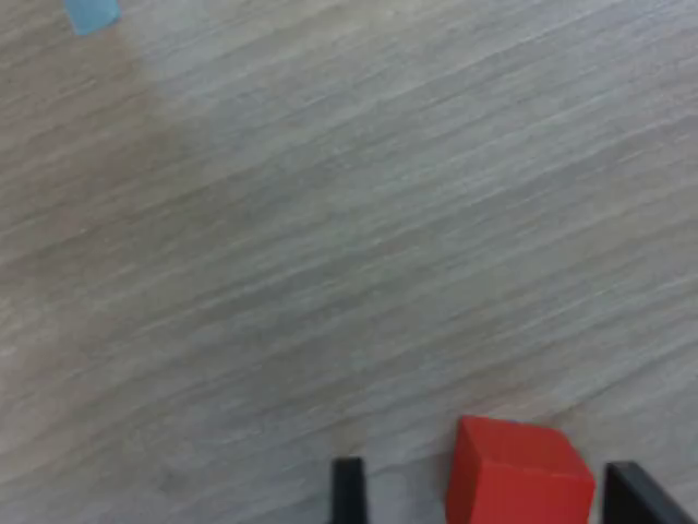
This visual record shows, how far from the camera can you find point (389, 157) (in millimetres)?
157

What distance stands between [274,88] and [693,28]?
9.6 centimetres

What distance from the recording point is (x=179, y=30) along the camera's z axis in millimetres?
151

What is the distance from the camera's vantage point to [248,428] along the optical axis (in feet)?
0.548

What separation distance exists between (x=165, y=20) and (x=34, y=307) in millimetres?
74

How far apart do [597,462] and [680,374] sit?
1.18 inches

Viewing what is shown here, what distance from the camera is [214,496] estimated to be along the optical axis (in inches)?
6.69

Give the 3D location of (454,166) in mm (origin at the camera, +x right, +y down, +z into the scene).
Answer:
(25, -23, 157)

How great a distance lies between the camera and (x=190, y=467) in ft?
0.553

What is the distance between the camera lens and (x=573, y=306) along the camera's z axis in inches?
6.44

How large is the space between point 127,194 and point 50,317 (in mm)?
35

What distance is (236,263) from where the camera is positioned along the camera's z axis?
0.160 meters

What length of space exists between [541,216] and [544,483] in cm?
6.0

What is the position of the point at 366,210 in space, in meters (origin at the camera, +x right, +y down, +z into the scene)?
(0.005, -0.013, 0.159)

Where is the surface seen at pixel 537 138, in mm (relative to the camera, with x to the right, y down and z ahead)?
(44, -29, 157)

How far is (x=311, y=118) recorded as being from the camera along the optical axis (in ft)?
0.507

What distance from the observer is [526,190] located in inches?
6.24

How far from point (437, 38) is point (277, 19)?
36mm
